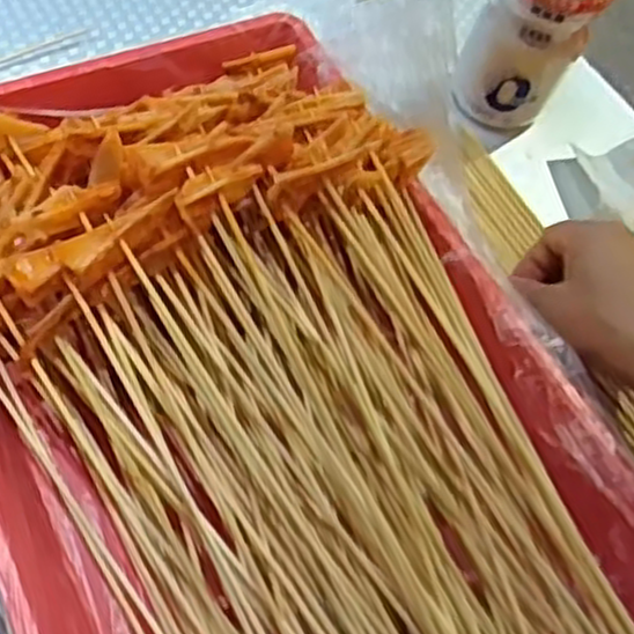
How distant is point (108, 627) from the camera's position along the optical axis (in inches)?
14.36

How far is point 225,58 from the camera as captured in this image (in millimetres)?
495

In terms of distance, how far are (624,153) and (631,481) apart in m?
0.267

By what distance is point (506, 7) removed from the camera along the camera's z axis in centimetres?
53.2

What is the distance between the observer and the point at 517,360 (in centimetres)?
42.1

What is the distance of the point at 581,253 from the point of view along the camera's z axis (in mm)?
445

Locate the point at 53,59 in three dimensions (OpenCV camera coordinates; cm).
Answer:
(-16.8, -16.5, 54.0)

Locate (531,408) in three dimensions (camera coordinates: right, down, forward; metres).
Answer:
(0.092, 0.039, 0.417)

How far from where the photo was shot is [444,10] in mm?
473

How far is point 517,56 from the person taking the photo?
544 mm

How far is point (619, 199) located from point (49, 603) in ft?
1.323

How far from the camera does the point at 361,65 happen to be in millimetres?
493

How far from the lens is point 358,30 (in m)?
0.495

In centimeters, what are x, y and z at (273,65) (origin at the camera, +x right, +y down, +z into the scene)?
(-2.5, -14.2, 49.4)
